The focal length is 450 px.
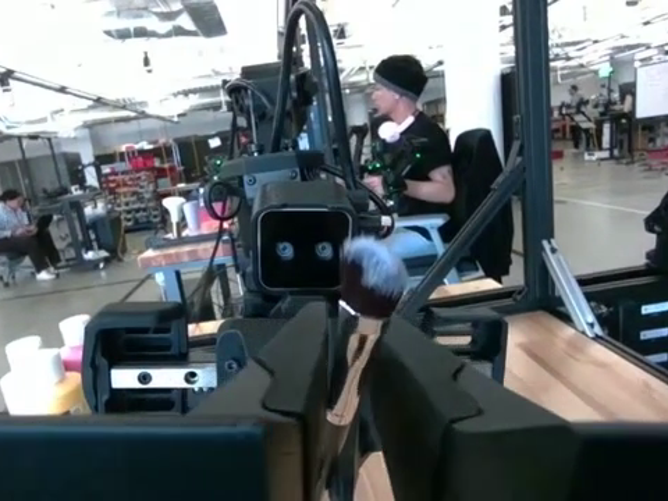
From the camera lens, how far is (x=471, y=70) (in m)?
3.898

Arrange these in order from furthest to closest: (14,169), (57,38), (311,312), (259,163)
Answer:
1. (14,169)
2. (57,38)
3. (259,163)
4. (311,312)

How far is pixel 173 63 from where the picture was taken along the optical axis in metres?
4.518

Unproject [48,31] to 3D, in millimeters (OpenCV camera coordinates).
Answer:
(-2698, -2070, 4065)

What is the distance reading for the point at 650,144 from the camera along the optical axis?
493.0 cm

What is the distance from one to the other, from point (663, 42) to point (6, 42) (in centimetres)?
618.7

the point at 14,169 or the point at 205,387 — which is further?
the point at 14,169

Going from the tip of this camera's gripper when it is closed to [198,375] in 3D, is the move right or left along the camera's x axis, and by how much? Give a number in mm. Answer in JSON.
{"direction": "left", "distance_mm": 63}

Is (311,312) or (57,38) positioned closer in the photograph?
(311,312)

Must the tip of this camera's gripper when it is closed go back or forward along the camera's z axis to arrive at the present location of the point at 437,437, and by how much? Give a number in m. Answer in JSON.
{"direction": "back", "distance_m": 0.047}

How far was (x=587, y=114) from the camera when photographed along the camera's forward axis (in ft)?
15.707

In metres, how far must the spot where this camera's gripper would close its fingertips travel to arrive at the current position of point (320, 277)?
0.112

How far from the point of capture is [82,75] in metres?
4.364

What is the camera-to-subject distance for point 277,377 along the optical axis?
69 mm

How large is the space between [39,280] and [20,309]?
86.8cm

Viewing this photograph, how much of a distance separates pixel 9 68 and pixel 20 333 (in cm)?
254.3

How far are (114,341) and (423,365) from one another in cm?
16.5

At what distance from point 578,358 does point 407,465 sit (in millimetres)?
582

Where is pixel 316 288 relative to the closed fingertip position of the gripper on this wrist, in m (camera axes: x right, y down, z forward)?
(-0.012, -0.001, 0.113)

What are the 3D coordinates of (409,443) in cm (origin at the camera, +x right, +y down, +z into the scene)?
(1.2, 3.2, 7.4)

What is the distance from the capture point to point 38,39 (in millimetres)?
4079

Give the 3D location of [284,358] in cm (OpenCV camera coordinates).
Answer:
(-0.8, 1.8, 7.6)

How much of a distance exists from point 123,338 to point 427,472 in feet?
0.551

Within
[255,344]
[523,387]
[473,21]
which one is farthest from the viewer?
[473,21]

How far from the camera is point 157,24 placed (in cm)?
433.4

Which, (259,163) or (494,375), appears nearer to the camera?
(494,375)

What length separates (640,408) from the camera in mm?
461
